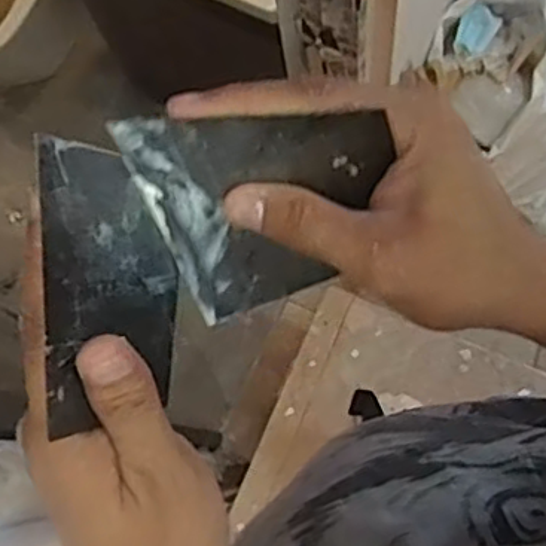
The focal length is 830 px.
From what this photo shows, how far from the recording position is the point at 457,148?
31.0 centimetres

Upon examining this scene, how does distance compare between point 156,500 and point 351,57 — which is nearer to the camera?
point 156,500

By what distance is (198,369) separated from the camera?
218.3 cm

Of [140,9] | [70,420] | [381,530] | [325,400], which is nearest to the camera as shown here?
[70,420]

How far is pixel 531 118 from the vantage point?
169.9 cm

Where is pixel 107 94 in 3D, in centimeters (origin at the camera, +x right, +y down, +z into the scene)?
(-45.3, -49.4, 234.4)

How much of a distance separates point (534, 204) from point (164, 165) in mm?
1819

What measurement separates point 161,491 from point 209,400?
1917 mm

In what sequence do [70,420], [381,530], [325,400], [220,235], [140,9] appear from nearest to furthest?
[70,420], [220,235], [381,530], [325,400], [140,9]

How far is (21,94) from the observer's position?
2.39 meters

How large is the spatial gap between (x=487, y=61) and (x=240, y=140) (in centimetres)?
147.6

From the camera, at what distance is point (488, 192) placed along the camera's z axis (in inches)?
12.62

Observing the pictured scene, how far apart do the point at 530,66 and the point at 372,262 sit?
1448 millimetres

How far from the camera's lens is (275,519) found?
457 millimetres

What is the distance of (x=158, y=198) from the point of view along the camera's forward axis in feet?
1.09

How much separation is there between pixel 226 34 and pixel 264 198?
5.521ft

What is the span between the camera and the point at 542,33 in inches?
62.14

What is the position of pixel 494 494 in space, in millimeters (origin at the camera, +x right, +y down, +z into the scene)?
(109, 109, 403)

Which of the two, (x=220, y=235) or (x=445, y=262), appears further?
(x=220, y=235)

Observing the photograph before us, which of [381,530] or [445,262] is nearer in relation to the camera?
[445,262]

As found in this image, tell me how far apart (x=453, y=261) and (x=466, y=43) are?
146.1 cm

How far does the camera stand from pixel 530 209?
2.00 metres

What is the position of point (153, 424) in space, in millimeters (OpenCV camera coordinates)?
(-42, 54, 302)
